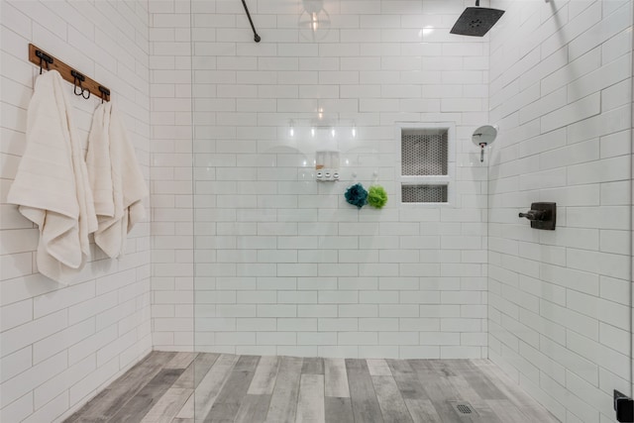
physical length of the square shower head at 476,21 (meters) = 0.28
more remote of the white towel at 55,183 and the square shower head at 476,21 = square shower head
